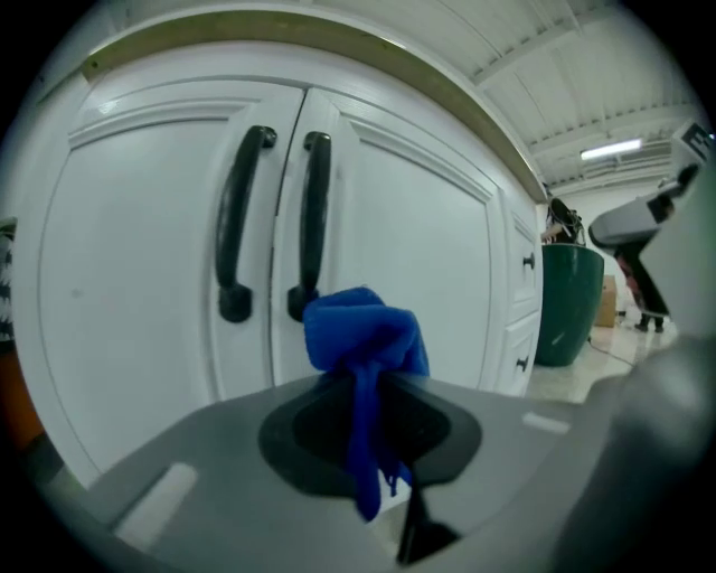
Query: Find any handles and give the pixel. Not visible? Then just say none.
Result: (314, 218)
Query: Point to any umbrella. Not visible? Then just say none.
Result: none
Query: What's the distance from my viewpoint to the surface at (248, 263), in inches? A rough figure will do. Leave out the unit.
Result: 3
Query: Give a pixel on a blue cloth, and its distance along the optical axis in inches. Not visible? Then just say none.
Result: (364, 330), 4in
